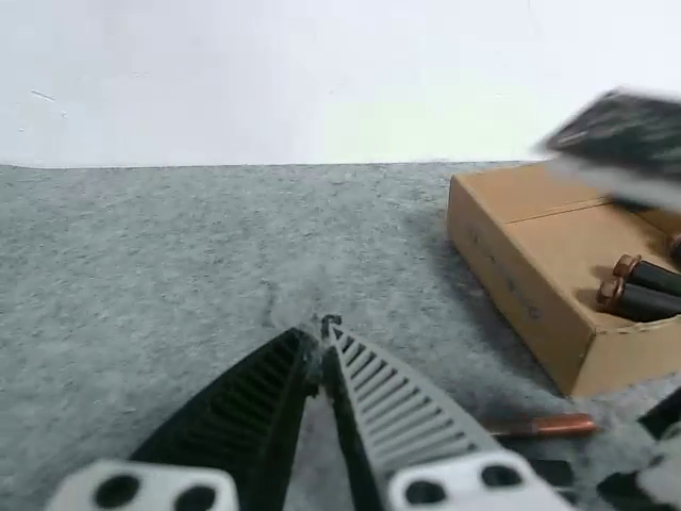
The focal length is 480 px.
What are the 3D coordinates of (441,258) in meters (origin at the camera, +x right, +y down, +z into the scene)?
(0.070, 0.001, 0.337)

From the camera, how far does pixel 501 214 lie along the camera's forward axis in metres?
0.36

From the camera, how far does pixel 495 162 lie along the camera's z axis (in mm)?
454

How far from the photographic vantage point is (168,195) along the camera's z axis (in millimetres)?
433

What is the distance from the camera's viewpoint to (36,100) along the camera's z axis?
454 mm

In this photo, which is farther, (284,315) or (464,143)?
(464,143)

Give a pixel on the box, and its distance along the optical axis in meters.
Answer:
(532, 281), 0.249 meters

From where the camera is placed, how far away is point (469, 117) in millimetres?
431

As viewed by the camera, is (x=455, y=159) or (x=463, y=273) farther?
(x=455, y=159)

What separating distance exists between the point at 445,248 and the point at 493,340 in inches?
3.56

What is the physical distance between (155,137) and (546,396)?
40.5 cm

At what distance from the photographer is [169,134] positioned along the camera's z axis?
1.522ft

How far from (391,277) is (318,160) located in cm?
18.8

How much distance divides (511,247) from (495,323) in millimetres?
49

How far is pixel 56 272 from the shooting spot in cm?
35.0

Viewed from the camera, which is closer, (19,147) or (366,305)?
(366,305)

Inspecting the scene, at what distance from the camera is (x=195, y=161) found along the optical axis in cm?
47.8

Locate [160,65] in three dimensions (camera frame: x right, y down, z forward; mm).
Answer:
(-159, -168, 425)
